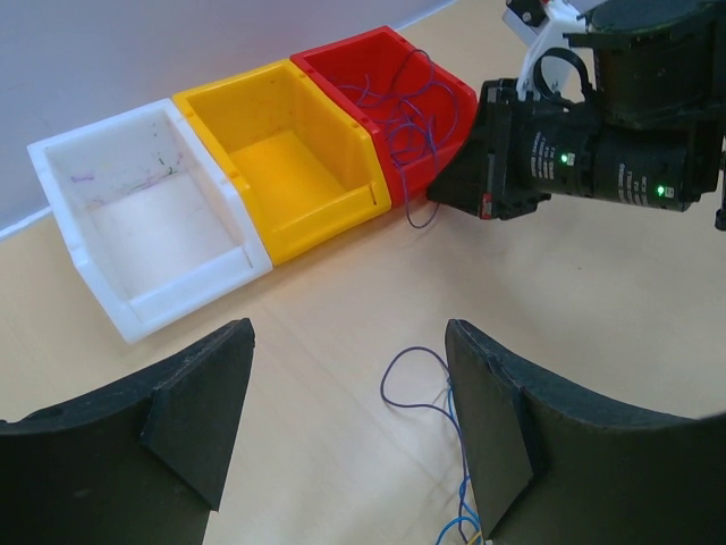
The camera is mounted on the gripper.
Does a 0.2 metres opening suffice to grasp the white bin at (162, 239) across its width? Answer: yep
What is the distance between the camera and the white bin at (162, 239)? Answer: 0.403 metres
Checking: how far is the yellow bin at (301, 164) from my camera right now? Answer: 0.461 metres
